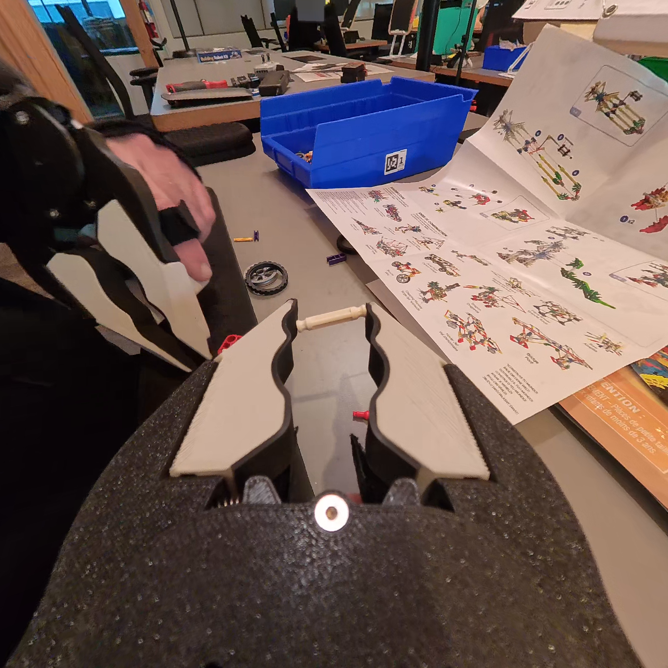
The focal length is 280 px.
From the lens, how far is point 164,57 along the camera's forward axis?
3.672 meters

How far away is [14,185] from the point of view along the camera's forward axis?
0.493 feet

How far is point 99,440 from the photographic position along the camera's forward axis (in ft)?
0.684

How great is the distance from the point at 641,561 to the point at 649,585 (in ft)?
0.033

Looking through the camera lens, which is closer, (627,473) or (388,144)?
(627,473)

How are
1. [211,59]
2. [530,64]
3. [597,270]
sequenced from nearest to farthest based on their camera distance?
[597,270] → [530,64] → [211,59]

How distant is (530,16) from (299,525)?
24.29 inches

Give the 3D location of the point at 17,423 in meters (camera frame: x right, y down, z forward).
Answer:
(-0.195, 0.055, 0.173)

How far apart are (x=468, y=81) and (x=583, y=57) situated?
222.9cm

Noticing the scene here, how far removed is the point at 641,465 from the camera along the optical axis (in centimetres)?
16.2

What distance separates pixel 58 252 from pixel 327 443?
20.3cm

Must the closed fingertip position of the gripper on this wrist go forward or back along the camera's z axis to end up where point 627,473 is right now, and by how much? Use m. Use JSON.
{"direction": "forward", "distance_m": 0.021}

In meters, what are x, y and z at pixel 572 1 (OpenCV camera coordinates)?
(0.289, -0.402, 0.339)

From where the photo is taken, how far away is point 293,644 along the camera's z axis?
3.8 cm

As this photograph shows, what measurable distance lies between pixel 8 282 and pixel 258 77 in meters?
1.001

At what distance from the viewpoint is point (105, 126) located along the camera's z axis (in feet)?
0.546

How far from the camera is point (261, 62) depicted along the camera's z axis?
1.314 m

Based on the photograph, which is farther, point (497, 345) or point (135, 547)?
point (497, 345)

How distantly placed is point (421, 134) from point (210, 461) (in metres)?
0.526

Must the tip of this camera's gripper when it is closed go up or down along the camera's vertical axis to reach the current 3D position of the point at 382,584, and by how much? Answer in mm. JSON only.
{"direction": "down", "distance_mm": 53}

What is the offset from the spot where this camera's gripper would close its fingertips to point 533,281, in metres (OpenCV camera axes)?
(0.197, -0.037, 0.125)

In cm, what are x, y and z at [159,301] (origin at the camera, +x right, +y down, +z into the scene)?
(-10.4, -1.9, 16.8)

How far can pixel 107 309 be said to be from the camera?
171 millimetres

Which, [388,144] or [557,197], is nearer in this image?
[557,197]

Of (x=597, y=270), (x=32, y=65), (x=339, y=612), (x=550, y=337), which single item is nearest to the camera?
(x=339, y=612)

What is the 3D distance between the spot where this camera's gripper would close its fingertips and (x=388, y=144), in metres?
0.386

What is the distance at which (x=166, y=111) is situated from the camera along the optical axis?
65.5 centimetres
